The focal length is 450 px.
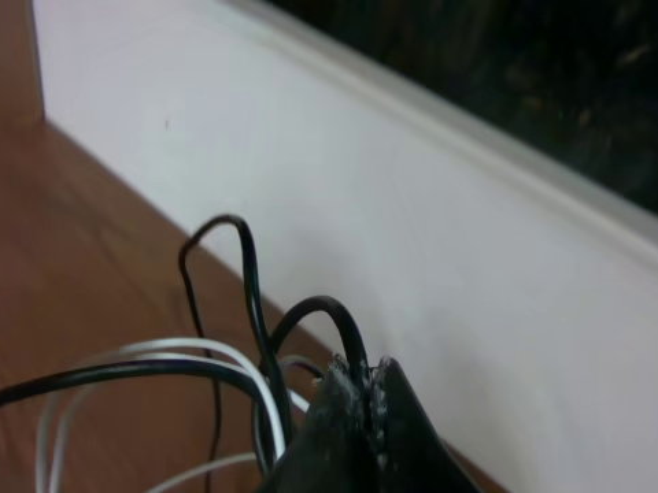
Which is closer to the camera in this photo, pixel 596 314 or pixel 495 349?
pixel 596 314

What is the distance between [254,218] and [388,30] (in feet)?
4.743

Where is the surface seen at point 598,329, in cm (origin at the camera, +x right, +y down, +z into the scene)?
(26.2, 8.1, 41.4)

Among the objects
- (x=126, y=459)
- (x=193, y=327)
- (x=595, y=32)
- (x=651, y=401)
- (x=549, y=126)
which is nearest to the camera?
(x=651, y=401)

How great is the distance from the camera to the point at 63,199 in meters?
0.750

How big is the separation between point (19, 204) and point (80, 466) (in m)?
0.445

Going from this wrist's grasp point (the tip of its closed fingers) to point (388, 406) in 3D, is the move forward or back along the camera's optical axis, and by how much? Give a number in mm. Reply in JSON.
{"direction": "back", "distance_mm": 20}

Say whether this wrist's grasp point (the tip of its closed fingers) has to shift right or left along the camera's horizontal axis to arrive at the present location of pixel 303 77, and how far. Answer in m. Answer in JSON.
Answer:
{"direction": "left", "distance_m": 0.034}

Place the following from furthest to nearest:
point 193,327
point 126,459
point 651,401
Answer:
point 193,327 > point 126,459 > point 651,401

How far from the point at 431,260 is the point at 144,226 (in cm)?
49.3

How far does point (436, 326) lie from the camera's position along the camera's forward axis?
1.734 feet

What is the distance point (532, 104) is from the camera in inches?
62.63

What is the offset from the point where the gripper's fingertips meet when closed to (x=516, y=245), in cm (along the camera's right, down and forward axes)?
(18.1, -3.5, 33.7)

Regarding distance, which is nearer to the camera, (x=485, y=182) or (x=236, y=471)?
(x=485, y=182)

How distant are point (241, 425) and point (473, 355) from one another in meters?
0.288

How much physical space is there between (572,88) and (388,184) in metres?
1.368

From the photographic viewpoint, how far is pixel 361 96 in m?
0.477

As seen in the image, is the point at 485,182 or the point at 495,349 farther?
the point at 495,349

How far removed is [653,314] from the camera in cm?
37.9

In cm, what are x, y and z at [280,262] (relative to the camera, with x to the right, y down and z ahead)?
(-6.9, 2.3, 65.3)

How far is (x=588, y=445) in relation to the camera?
0.467 m

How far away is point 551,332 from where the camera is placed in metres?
0.444

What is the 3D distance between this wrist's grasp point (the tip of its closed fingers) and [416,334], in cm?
47.6

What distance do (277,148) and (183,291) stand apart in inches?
10.31

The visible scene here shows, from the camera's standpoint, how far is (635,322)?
391 millimetres

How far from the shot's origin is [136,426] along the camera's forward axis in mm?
509

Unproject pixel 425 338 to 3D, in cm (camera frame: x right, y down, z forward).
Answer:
(12.1, 11.5, 54.6)
